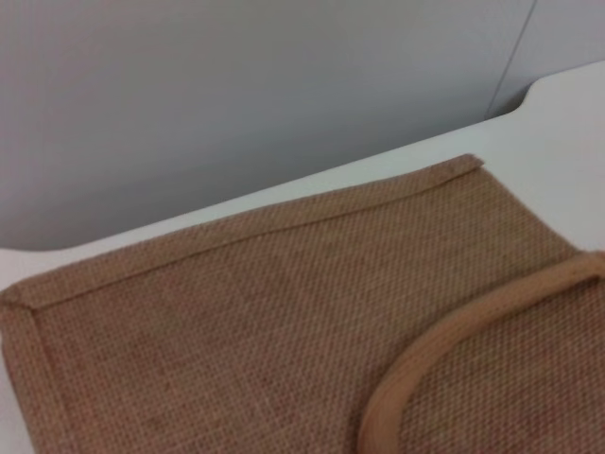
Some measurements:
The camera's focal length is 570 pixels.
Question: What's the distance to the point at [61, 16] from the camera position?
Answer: 23.7 cm

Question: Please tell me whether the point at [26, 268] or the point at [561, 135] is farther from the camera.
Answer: The point at [561, 135]

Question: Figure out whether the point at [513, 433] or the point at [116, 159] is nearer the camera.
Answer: The point at [513, 433]

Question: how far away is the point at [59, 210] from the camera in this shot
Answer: 30.9 cm

